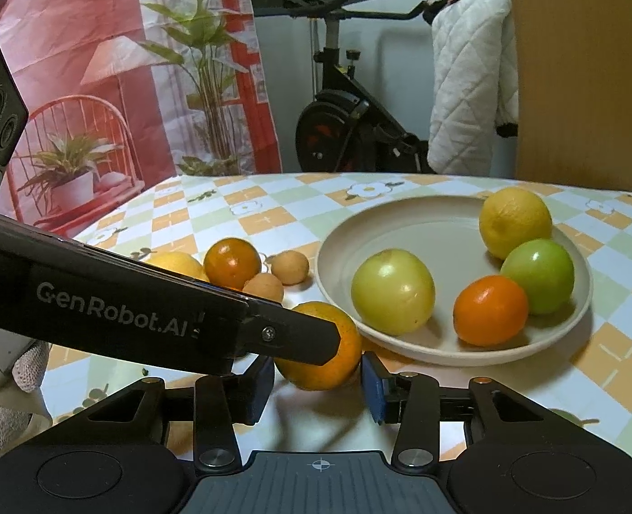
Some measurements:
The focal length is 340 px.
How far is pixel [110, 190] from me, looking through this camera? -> about 34.3 in
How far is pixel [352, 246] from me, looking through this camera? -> about 10.7 in
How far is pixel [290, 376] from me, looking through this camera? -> about 5.8 in
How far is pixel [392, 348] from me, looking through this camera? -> about 6.4 in
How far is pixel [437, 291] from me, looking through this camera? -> about 8.5 in
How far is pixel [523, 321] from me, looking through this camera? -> about 6.0 in
